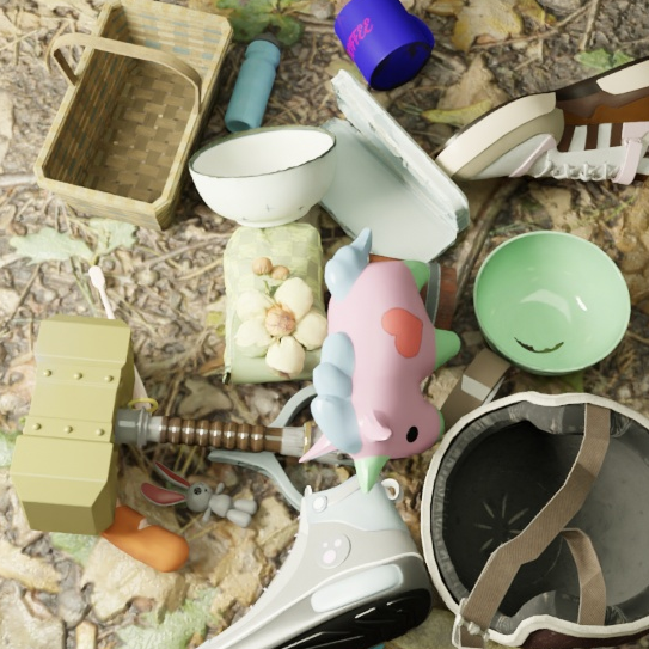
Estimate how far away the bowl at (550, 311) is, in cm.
109.7
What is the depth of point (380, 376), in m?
0.934
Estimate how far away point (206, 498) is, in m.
1.049
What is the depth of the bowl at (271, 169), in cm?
113.5
